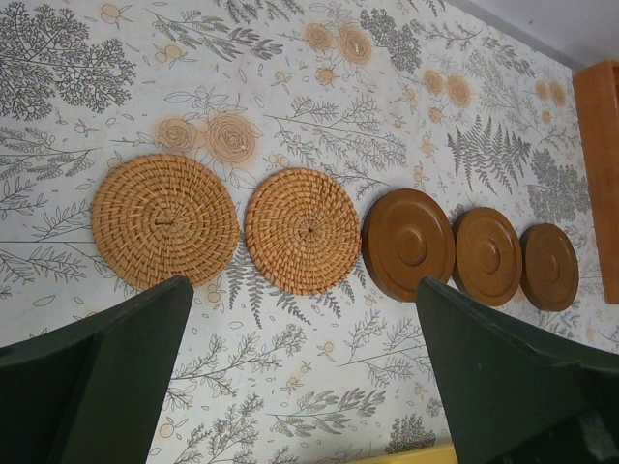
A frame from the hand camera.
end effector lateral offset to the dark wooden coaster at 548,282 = Right 29.3 centimeters
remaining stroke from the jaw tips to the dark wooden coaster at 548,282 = 16.6 centimeters
